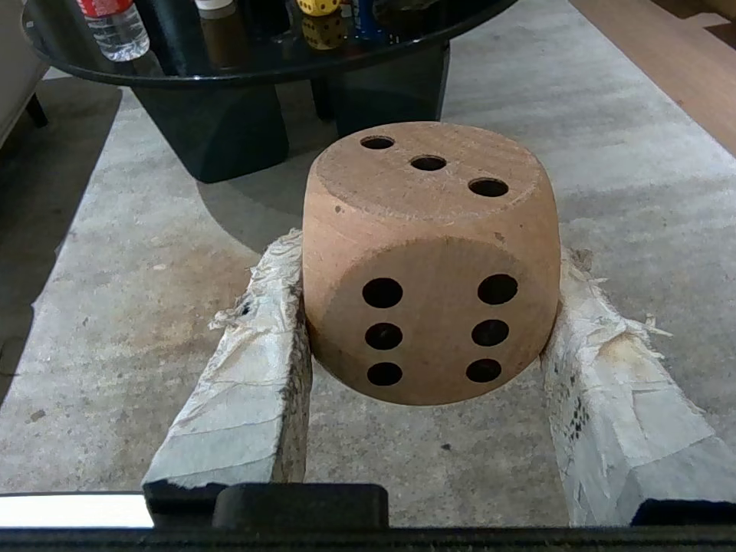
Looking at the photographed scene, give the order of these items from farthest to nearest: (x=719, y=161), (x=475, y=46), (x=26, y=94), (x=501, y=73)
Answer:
1. (x=475, y=46)
2. (x=501, y=73)
3. (x=26, y=94)
4. (x=719, y=161)

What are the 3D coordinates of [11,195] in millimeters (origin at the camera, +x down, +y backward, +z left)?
(-203, -1248, 894)

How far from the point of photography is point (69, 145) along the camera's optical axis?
1.374 meters

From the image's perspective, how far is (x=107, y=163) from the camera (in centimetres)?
130.3

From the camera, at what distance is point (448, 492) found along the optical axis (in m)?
0.679

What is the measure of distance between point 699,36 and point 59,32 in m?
1.683

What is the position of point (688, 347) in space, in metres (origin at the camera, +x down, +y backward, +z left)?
(0.117, -0.785, -0.522)

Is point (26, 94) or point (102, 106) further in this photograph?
point (102, 106)

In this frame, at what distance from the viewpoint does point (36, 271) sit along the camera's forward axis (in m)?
1.059

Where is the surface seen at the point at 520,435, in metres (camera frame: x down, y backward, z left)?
(0.236, -0.720, -0.226)

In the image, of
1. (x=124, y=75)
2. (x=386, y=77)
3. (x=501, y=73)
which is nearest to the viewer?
(x=124, y=75)

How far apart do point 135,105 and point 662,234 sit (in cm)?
145.2

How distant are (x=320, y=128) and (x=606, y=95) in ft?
2.520

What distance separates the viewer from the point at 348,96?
1039 millimetres

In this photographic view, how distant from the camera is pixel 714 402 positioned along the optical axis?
0.722 m

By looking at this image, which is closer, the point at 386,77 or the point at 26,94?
the point at 386,77

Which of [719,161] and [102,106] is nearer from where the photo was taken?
[719,161]

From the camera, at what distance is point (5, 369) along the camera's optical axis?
89.8cm

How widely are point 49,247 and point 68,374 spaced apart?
0.375 m

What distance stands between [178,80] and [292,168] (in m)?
0.570

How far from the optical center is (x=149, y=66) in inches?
26.59

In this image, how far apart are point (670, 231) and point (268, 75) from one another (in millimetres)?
815

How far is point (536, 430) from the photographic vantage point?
722 millimetres
